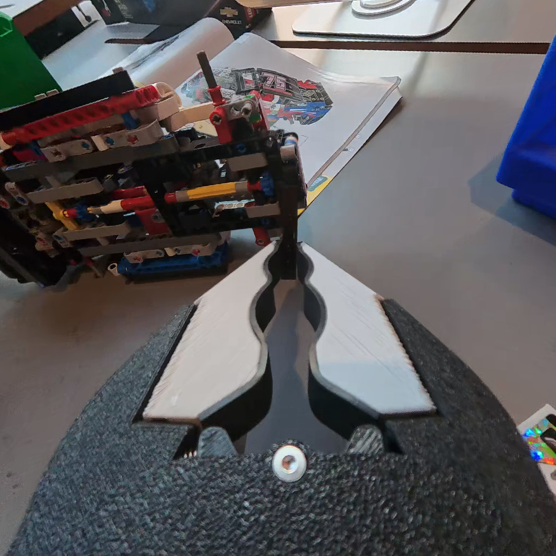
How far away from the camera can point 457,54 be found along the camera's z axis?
11.77 inches

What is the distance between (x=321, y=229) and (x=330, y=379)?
6.92 inches

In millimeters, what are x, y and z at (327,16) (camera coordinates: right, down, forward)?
(72, -379, 419)

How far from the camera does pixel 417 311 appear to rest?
0.180m

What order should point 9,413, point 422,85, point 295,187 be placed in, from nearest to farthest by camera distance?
1. point 295,187
2. point 9,413
3. point 422,85

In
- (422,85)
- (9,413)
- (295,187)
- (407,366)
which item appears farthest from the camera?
(422,85)

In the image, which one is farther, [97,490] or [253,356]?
[253,356]

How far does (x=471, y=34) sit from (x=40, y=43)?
2.955 ft

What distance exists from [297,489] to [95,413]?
4.6cm

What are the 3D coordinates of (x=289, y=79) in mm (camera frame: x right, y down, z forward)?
(14, -232, 341)

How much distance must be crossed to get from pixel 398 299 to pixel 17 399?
0.937ft

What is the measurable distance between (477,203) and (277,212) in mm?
149

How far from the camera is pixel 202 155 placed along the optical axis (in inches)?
6.69

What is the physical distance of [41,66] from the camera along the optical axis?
50.5 cm

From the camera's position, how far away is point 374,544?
0.139 ft

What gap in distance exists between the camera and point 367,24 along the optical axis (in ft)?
1.228

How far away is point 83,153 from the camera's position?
17.6cm

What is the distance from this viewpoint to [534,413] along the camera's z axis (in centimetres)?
14.0

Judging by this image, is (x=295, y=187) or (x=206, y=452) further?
(x=295, y=187)

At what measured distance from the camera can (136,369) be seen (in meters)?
0.075

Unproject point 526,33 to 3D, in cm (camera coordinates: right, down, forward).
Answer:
(25.5, -25.1, 28.7)

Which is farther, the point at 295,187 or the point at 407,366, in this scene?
the point at 295,187

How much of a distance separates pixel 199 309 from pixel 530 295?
0.187m
